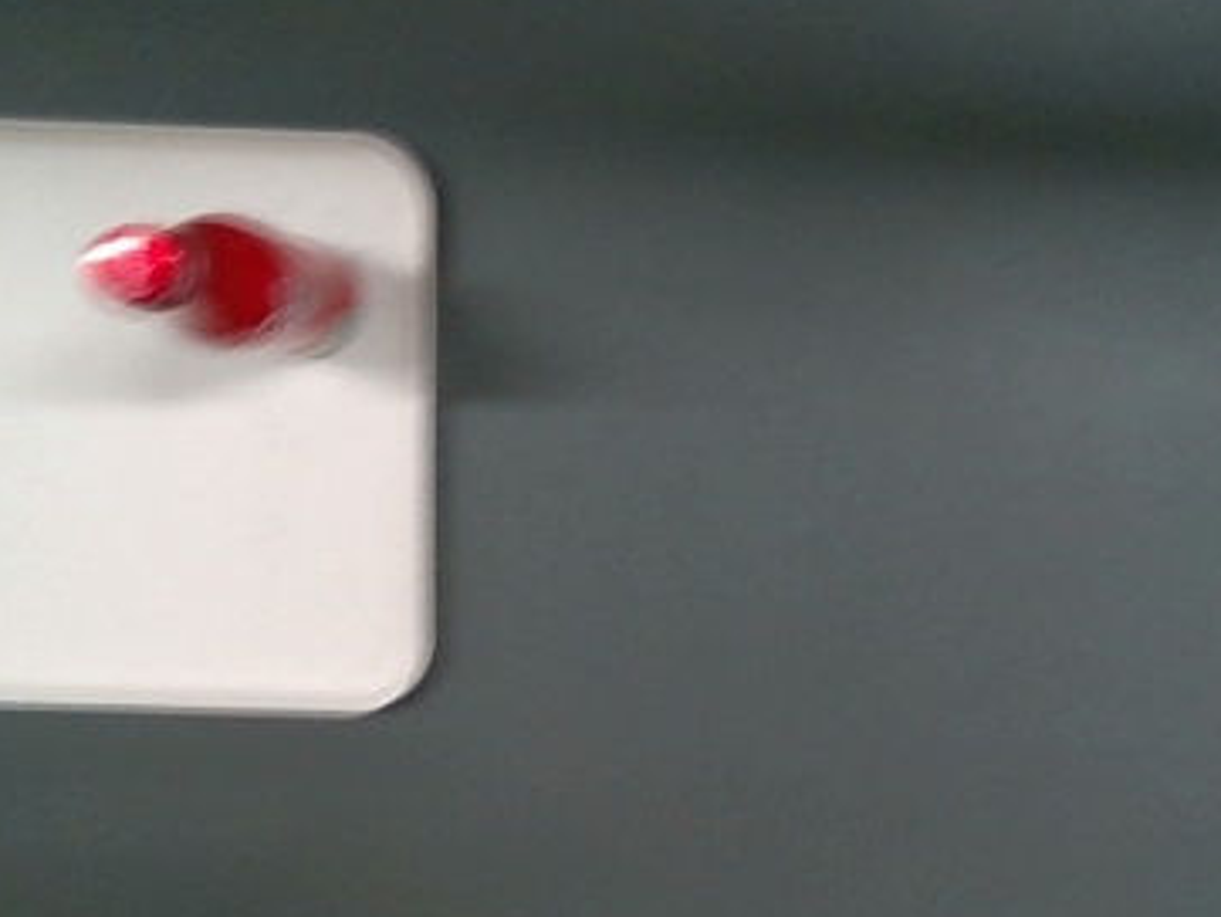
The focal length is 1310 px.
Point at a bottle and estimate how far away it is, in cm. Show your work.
Pixel: (241, 285)
Edges: (199, 335), (241, 217)
Size in the image = sqrt((241 - 199)^2 + (335 - 217)^2) = 125 px
True size ≈ 4.7 cm
Depth = focal length * true size / size in the image = 1310 * 4.7 / 125 = 49.3 cm
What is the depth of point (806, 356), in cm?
61.6
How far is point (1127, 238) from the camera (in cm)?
61.7
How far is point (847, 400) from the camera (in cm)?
62.0
